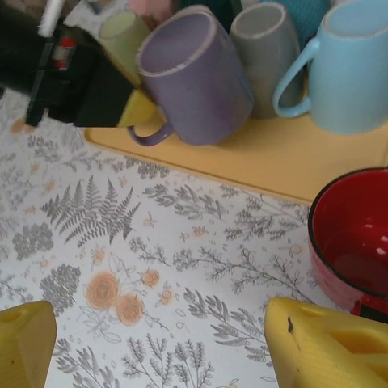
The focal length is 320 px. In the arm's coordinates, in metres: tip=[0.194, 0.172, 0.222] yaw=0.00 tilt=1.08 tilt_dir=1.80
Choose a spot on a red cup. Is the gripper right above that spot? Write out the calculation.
Red cup: pixel (364, 234)
Where the gripper would land: (256, 369)
Gap right in the image ≈ 0.107 m
Gap up in the image ≈ 0.093 m
Image right, in the arm's axes = (cos(yaw), sin(yaw)) = (cos(0.00), sin(0.00)) = (1.000, 0.000)
Image up, in the arm's axes = (-sin(yaw), cos(yaw)) = (0.000, 1.000)
Move = gap right × image right + gap up × image up = 0.107 × (1.000, 0.000) + 0.093 × (0.000, 1.000) = (0.107, 0.093) m
Goal = tip + move = (0.194, 0.172) + (0.107, 0.093) = (0.301, 0.265) m
Length of the move = √(0.107² + 0.093²) = 0.142 m
Lined up (within 0.02 m)? 0.142 ≥ 0.02, so no
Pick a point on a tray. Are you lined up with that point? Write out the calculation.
Tray: pixel (275, 162)
Where the gripper would land: (256, 369)
Gap right in the image ≈ 0.056 m
Gap up in the image ≈ 0.193 m
Image right, in the arm's axes = (cos(yaw), sin(yaw)) = (cos(0.00), sin(0.00)) = (1.000, 0.000)
Image up, in the arm's axes = (-sin(yaw), cos(yaw)) = (0.000, 1.000)
Move = gap right × image right + gap up × image up = 0.056 × (1.000, 0.000) + 0.193 × (0.000, 1.000) = (0.056, 0.193) m
Goal = tip + move = (0.194, 0.172) + (0.056, 0.193) = (0.250, 0.365) m
Length of the move = √(0.056² + 0.193²) = 0.201 m
Lined up (within 0.02 m)? 0.201 ≥ 0.02, so no
